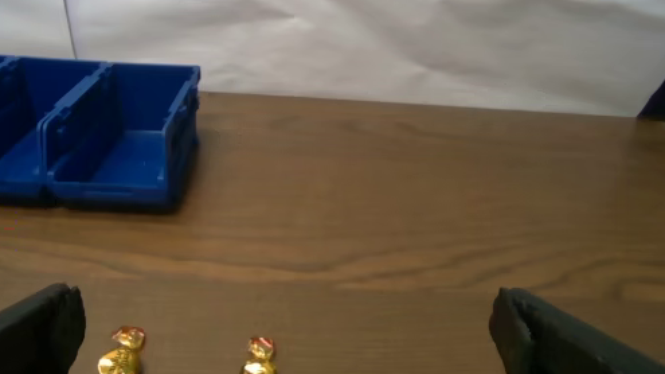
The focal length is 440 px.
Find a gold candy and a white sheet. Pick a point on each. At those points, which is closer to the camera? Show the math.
Gold candy: at (120, 365), depth: about 24.2 cm
White sheet: at (486, 7), depth: about 55.5 cm
Depths: 24.2 < 55.5
Answer: gold candy
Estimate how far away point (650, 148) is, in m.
0.551
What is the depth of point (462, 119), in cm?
59.1
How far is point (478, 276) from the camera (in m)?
0.337
